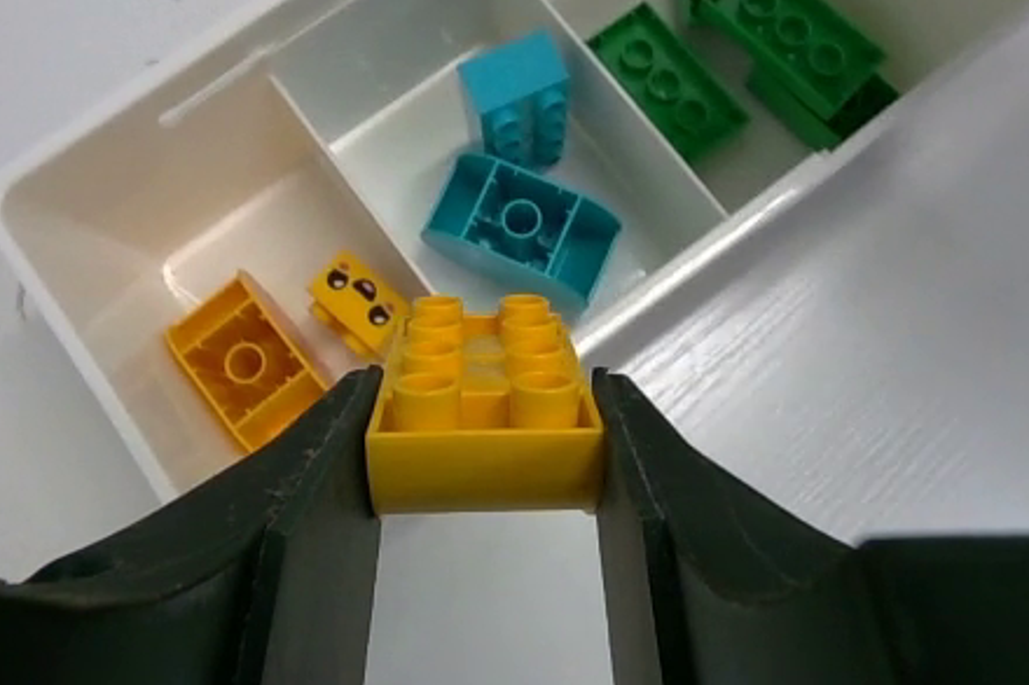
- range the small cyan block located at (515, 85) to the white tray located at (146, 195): 13 centimeters.
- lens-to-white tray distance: 30 centimeters.
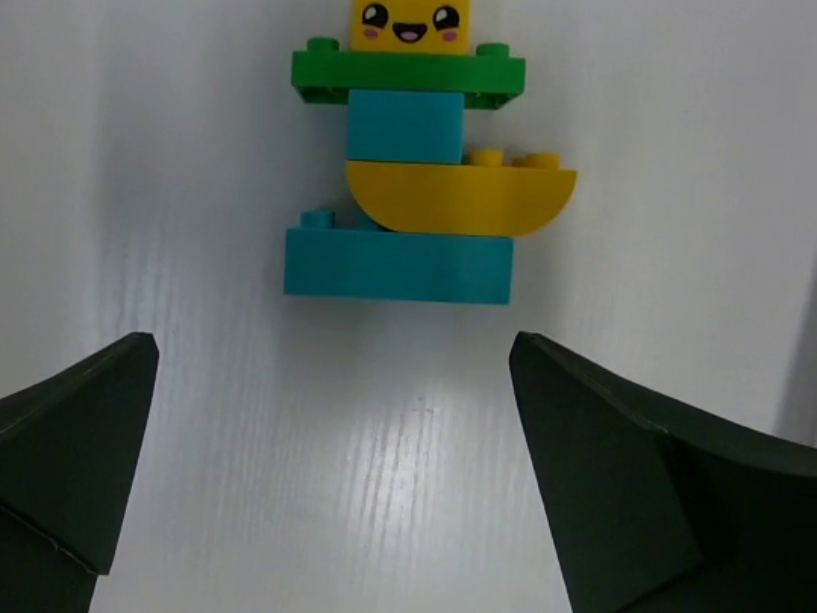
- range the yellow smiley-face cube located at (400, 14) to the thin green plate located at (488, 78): 3 centimeters.
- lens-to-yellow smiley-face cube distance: 16 centimeters.
